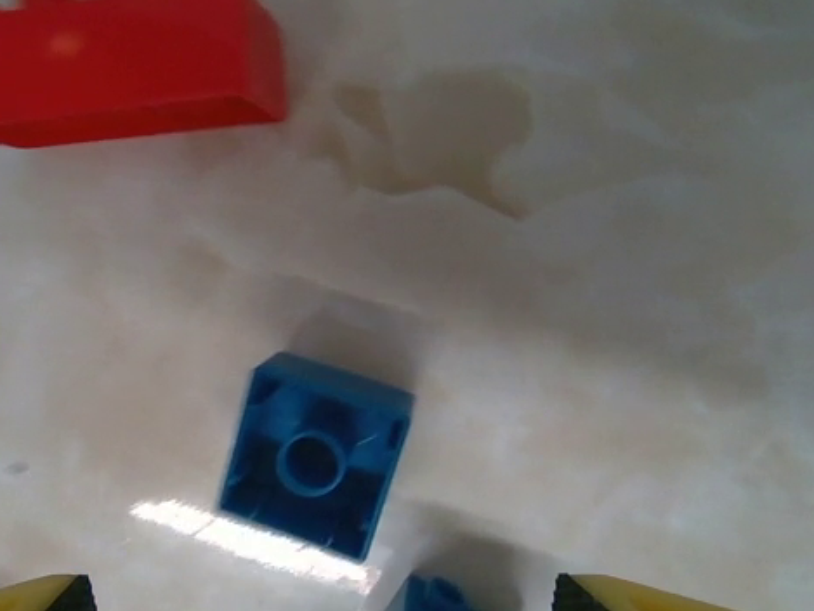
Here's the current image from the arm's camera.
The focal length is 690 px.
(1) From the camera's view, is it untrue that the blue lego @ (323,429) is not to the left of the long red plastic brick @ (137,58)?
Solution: no
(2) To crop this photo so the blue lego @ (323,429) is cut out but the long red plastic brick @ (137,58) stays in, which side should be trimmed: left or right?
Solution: right
